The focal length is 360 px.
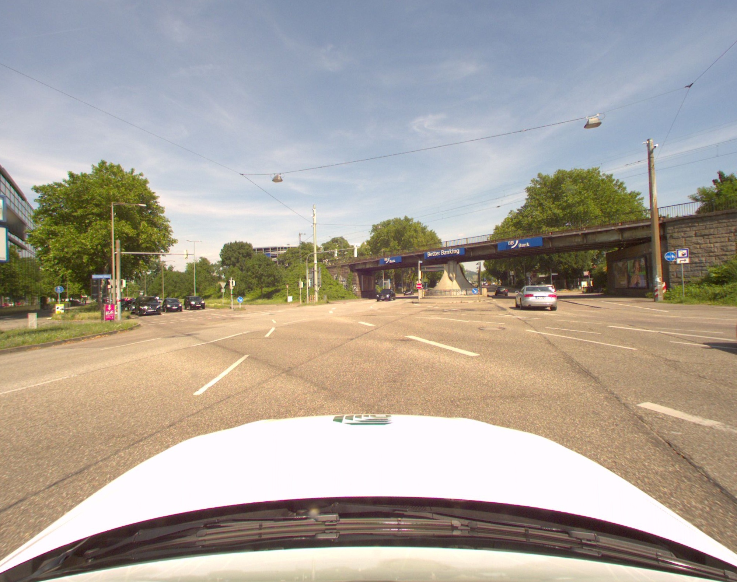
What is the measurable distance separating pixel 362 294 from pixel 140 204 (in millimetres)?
37470

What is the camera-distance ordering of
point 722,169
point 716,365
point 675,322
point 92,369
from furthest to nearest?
point 722,169 → point 675,322 → point 92,369 → point 716,365

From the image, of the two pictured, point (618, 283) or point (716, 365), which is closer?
point (716, 365)

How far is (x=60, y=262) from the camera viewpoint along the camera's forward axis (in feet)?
110

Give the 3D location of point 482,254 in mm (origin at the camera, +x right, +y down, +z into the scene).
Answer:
(14393, -4577, 45720)

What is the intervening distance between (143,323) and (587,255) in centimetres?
6361

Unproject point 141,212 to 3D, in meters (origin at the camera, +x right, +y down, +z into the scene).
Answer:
(-24.26, -8.31, 37.06)

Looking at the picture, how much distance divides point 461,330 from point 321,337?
13.1 feet

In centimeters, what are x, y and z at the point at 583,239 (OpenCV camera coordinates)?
(2051, -494, 3484)

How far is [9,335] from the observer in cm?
1407

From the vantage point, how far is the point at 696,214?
90.5 ft

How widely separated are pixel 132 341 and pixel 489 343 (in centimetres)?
1127

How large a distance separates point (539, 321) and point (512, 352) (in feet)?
20.5

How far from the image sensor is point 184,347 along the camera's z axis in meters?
9.34

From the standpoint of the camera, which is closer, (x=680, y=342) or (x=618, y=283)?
(x=680, y=342)

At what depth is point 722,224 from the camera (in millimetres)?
26591

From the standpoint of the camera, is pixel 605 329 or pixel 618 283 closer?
pixel 605 329

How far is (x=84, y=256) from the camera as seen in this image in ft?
105

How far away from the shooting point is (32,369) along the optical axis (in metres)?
7.53

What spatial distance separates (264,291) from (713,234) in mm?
63405

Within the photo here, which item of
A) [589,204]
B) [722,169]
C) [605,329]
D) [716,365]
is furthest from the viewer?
[589,204]

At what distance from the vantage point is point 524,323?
11.9 meters

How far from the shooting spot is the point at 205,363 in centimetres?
702
